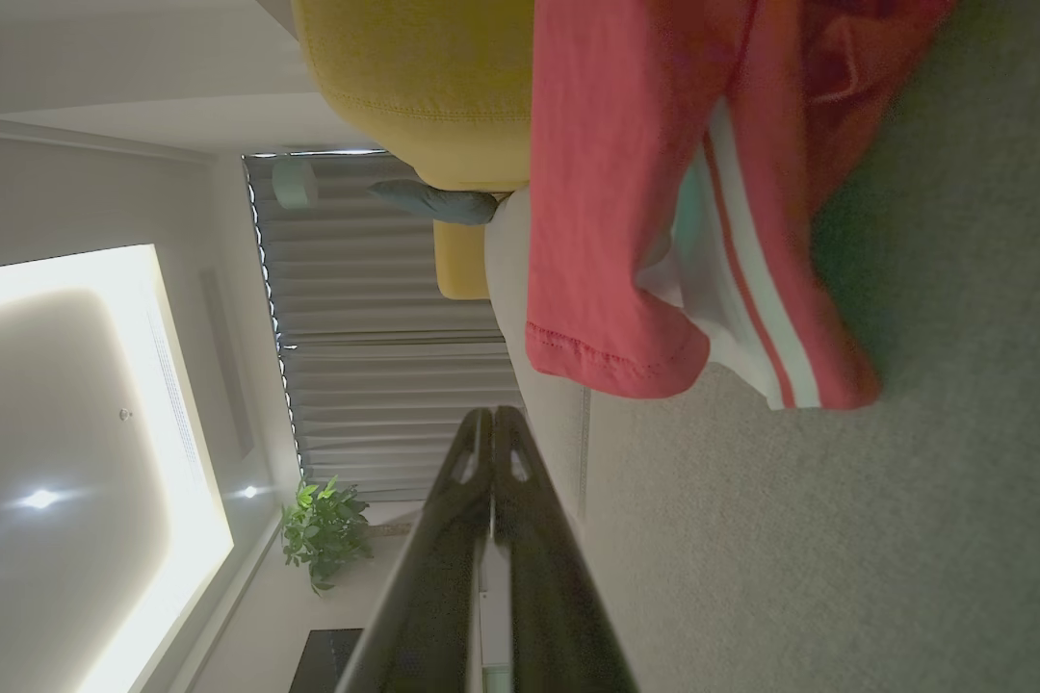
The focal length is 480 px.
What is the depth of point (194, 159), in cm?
334.0
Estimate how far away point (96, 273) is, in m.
2.468
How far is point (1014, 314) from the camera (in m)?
0.099
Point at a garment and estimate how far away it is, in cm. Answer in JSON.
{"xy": [713, 94], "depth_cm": 11.3}
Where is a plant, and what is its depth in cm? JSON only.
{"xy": [323, 521], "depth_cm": 362.0}
